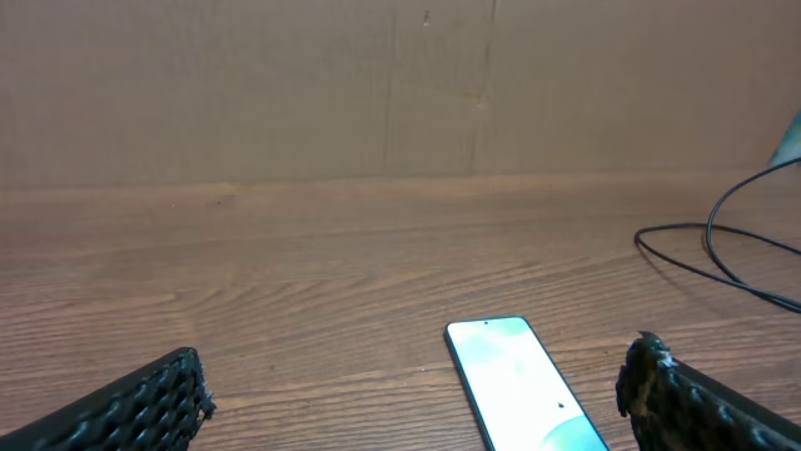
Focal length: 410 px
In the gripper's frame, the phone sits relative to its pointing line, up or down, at 165mm down.
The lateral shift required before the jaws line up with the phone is 89mm to the right.
